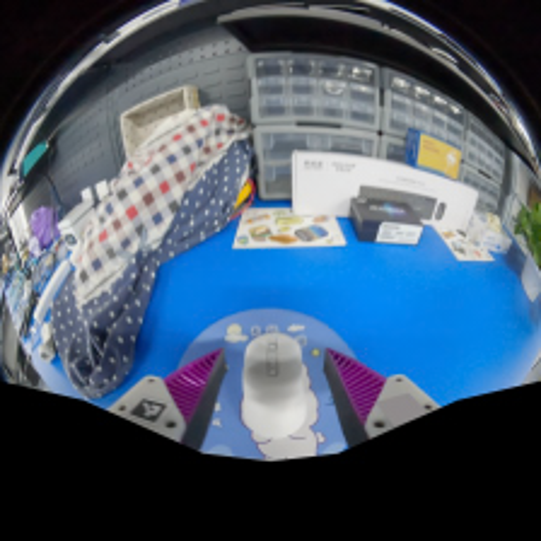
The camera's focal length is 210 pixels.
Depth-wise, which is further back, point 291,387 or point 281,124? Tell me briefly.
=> Farther: point 281,124
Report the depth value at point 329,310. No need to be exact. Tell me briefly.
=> About 27cm from the camera.
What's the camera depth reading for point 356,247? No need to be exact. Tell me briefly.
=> Approximately 37cm.
